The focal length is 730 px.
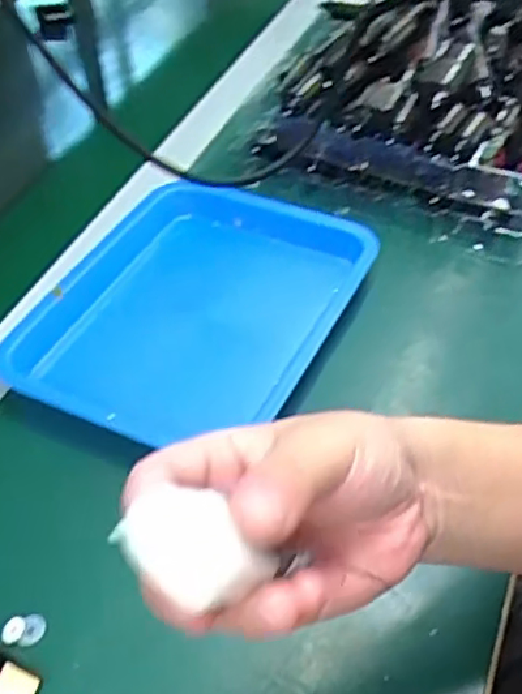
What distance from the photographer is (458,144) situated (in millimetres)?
671

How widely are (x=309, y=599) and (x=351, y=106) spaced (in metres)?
0.57

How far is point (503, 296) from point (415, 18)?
0.30m

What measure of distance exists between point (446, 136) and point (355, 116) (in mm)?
85

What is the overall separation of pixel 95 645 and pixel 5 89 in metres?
0.90

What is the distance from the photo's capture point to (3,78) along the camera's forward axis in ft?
3.50

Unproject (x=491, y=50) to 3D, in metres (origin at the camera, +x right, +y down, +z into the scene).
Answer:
(0.225, -0.287, 0.746)

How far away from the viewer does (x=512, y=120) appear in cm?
68.7

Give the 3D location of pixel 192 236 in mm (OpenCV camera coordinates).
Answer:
(-64, -102, 699)

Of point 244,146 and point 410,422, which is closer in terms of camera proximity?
point 410,422

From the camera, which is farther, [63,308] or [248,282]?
[248,282]

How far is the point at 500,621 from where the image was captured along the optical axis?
43.8 cm

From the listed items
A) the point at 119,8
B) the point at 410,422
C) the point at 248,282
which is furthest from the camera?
the point at 119,8

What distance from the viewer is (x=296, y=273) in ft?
2.21

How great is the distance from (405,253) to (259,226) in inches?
5.37

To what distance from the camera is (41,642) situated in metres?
0.43

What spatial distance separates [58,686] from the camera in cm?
41.0

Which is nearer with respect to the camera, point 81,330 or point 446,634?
point 446,634

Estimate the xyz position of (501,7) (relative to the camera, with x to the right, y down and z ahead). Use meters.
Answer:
(0.245, -0.343, 0.783)

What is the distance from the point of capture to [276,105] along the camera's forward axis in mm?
763

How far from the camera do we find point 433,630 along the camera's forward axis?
0.43 metres

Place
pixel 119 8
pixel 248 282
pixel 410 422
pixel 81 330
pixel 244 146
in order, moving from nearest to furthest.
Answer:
pixel 410 422, pixel 81 330, pixel 248 282, pixel 244 146, pixel 119 8

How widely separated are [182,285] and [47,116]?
68.8cm
